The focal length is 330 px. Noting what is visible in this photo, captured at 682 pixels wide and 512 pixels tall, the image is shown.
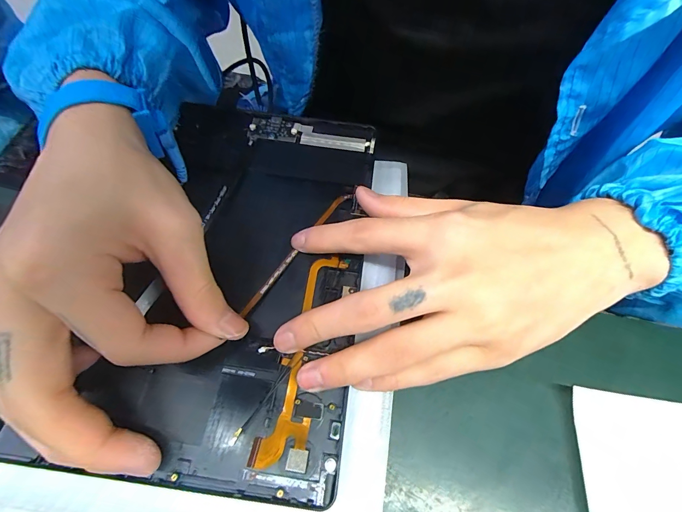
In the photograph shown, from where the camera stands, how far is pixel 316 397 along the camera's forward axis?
0.542 ft

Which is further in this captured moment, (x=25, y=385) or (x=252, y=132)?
(x=252, y=132)

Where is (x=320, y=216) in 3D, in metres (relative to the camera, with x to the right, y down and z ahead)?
(-0.013, -0.025, 0.216)

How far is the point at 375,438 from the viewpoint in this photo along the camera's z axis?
0.527 ft

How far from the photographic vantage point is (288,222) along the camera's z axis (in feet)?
0.700

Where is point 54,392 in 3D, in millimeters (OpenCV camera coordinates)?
(-105, 50, 122)

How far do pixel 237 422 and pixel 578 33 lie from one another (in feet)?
0.867

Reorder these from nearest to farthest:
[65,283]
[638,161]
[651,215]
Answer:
1. [65,283]
2. [651,215]
3. [638,161]

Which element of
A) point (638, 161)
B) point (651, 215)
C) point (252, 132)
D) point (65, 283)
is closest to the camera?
point (65, 283)

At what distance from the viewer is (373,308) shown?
15.0cm

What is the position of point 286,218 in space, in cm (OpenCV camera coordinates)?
(-3.5, -2.4, 21.5)

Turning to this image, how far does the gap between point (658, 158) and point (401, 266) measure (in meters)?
0.153

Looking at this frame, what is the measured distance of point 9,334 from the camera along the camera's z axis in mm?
119

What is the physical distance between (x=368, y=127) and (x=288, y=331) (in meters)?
0.167

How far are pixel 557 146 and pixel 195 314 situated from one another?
253 mm

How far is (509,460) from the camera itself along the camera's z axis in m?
0.160

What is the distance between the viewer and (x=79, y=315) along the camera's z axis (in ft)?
0.395

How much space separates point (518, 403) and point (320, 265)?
128 millimetres

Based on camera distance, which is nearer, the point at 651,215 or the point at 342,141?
the point at 651,215

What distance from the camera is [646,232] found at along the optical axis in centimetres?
16.6

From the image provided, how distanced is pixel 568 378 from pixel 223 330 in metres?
0.179

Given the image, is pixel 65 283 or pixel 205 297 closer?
pixel 65 283

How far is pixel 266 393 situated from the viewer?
6.47 inches
